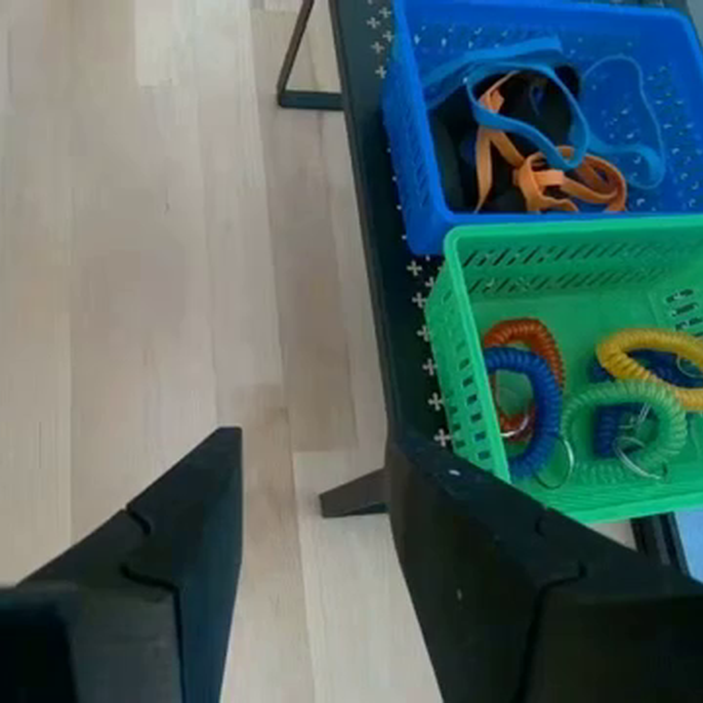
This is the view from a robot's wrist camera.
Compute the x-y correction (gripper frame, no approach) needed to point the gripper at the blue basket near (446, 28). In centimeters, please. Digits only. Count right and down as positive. 7.3, -9.1
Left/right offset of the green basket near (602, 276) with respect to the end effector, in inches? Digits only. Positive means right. 5.8
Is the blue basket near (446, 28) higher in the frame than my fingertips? yes
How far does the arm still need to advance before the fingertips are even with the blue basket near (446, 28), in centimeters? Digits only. 22.9
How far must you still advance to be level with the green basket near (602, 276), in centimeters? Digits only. 19.2
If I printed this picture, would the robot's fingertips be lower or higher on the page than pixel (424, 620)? higher
